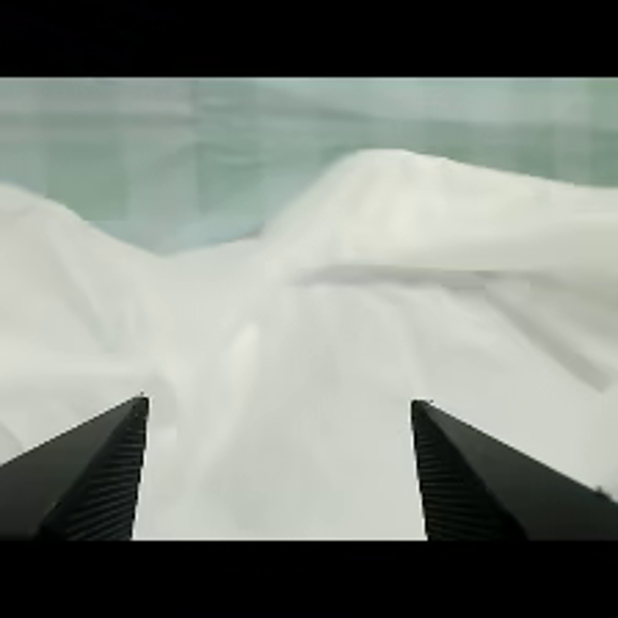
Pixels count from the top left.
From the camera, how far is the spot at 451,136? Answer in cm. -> Maybe 42.2 cm.
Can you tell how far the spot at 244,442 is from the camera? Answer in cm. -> The spot at 244,442 sits about 37.1 cm away.
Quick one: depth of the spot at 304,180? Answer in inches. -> Its depth is about 14.9 in.
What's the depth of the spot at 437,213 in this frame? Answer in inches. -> 16.5 in.
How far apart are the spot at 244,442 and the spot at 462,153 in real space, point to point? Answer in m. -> Best guess: 0.230 m.
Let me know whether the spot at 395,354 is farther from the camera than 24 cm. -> Yes.
